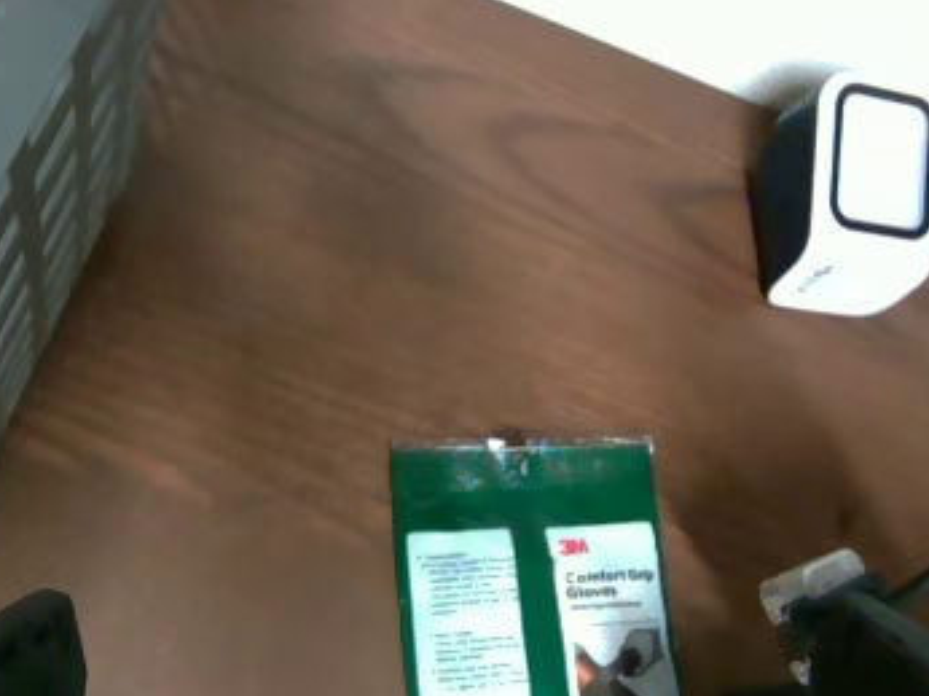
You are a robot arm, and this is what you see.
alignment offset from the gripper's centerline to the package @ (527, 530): right: 4.2 cm; down: 20.9 cm
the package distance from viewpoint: 43.7 cm
